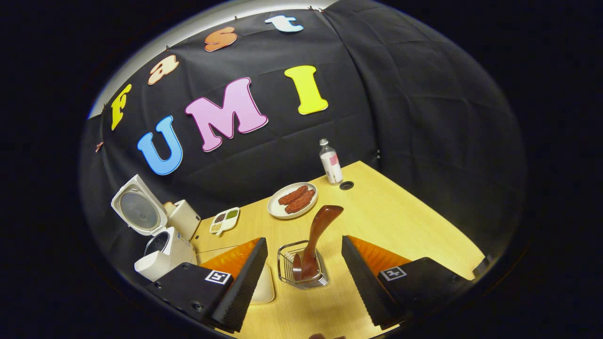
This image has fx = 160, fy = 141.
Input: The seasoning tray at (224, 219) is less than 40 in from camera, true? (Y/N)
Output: Y
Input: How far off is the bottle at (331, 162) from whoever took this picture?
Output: 19.7 in
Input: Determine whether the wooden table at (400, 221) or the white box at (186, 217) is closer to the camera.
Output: The wooden table
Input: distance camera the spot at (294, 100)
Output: 24.7 in
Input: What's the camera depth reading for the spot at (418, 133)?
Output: 21.4 in
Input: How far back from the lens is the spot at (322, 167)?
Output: 30.7 in
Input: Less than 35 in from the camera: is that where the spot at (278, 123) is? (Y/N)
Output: Y
